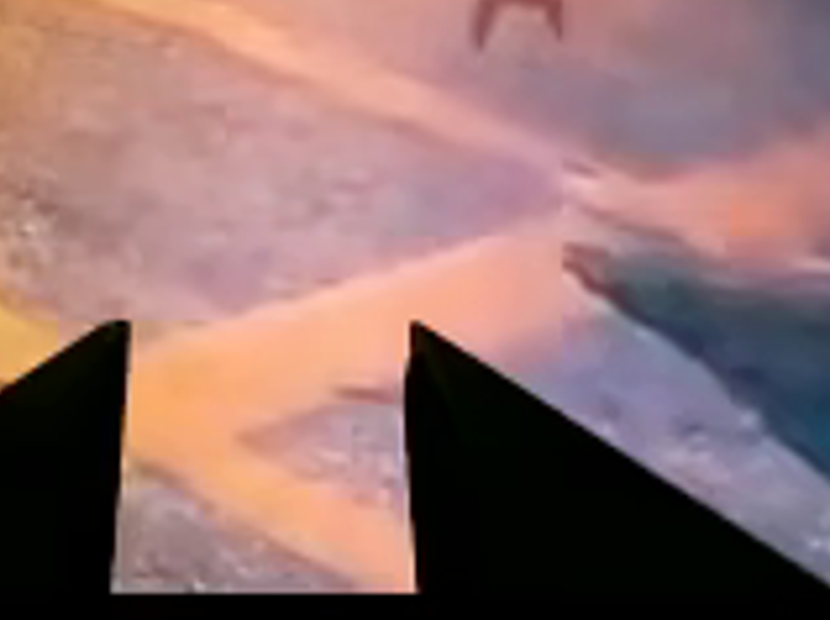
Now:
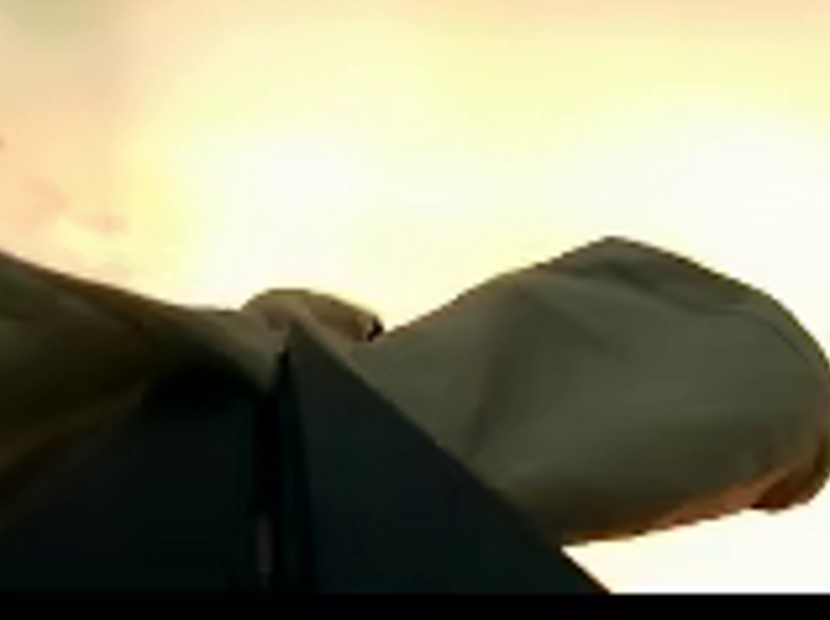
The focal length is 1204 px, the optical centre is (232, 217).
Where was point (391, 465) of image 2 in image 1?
on the gripper
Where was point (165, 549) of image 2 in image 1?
on the gripper
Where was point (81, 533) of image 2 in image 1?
on the gripper
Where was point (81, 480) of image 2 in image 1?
on the gripper
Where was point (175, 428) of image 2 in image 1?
on the gripper
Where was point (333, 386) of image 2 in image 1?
on the gripper
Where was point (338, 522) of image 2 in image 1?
on the gripper
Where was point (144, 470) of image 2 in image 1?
on the gripper
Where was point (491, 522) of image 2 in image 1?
on the gripper
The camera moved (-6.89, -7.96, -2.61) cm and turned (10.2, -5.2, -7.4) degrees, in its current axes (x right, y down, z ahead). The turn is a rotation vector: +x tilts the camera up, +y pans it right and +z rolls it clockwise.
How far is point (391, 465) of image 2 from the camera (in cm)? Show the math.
In image 1: it moves with the camera, so can't triangulate
Depth ≈ 12.0 cm
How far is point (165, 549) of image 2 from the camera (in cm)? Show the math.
In image 1: it moves with the camera, so can't triangulate
Depth ≈ 10.3 cm
